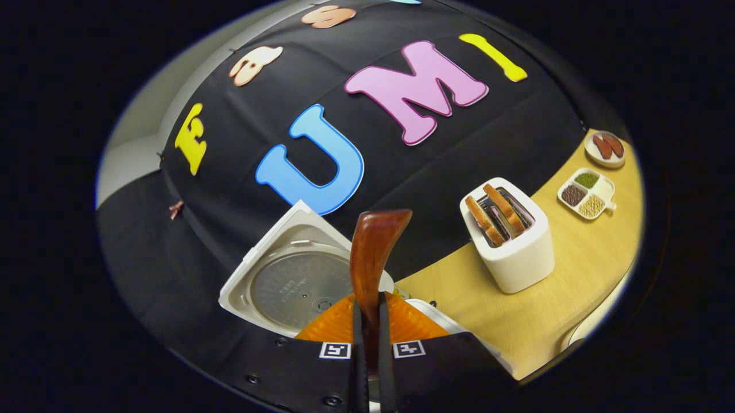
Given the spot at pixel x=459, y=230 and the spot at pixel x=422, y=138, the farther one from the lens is the spot at pixel x=459, y=230.
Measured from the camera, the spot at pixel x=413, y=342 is 6.4cm away.
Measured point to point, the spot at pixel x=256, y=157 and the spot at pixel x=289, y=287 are 51.0cm apart.
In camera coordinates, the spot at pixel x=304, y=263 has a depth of 21.3cm.
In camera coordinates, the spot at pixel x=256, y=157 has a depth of 50.5cm.
